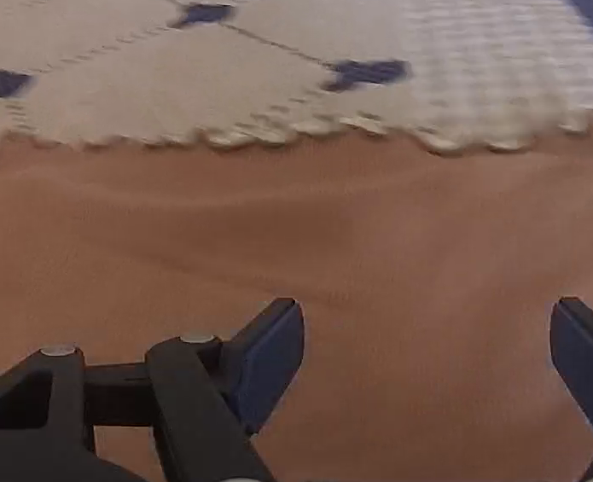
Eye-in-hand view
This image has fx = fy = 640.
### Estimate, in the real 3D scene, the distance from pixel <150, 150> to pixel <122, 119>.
As the crow flies, pixel <150, 150> to pixel <122, 119> is 8.6 cm.

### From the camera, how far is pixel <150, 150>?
Measured from the camera, pixel <150, 150> is 35.0 cm away.

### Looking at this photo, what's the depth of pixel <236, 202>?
Looking through the camera, pixel <236, 202> is about 30.9 cm away.

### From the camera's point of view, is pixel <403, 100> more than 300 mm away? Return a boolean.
True

